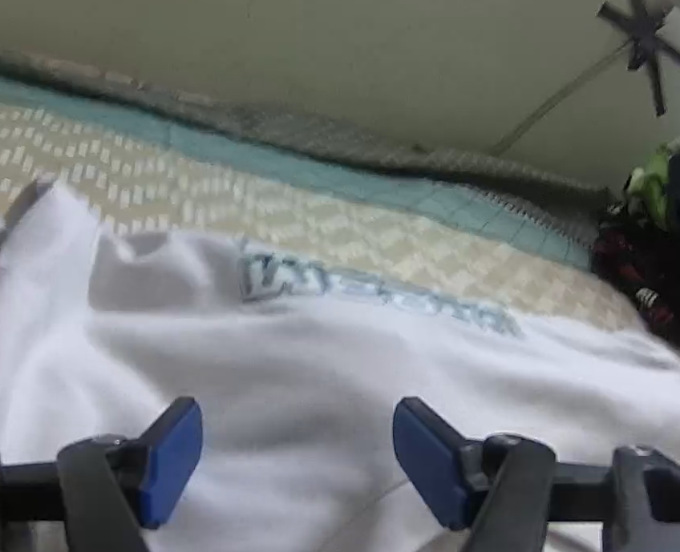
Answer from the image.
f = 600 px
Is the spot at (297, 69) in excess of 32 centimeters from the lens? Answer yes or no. yes
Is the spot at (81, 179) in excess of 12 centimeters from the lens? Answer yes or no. yes
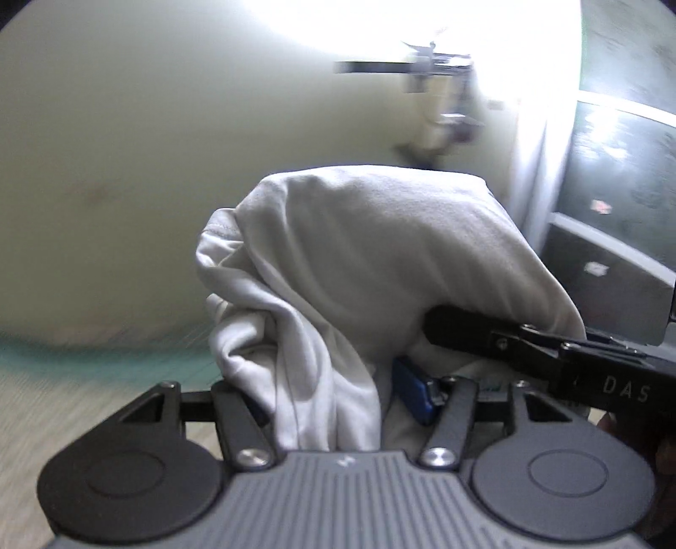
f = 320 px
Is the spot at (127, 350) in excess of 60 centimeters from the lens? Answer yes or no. no
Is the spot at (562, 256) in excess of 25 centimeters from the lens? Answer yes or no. yes
